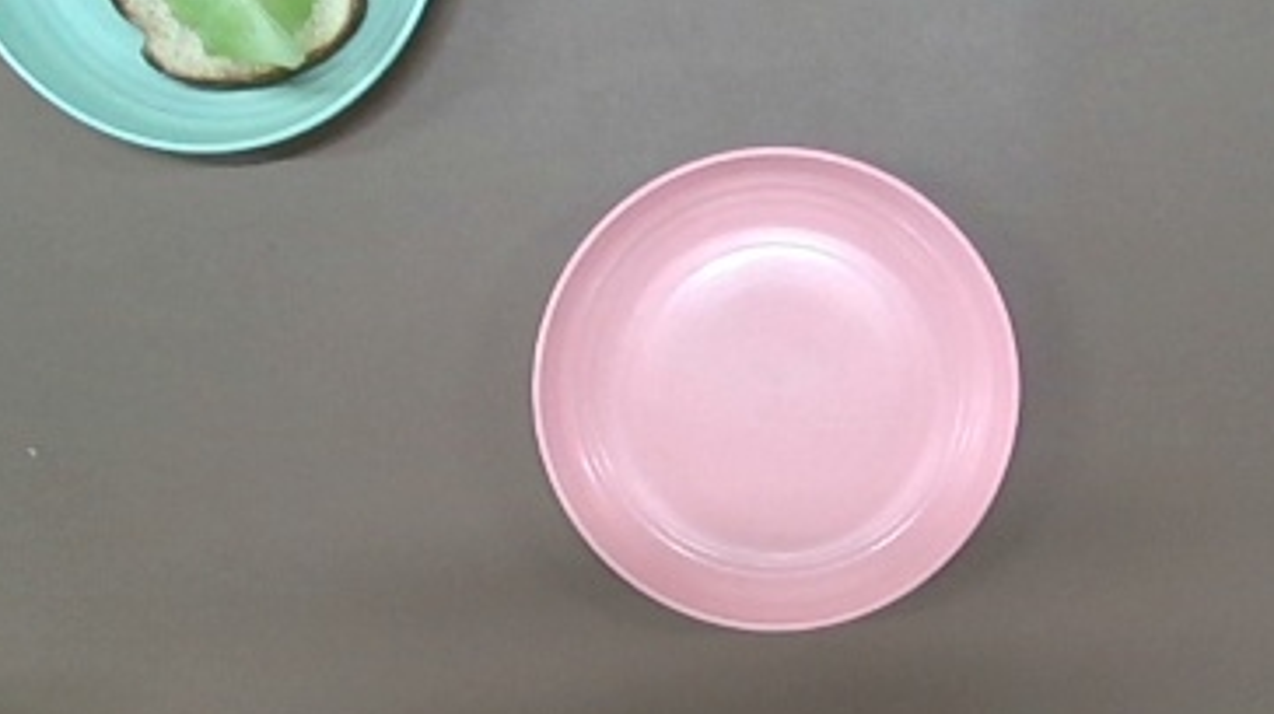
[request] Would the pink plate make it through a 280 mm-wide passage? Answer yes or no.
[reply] yes
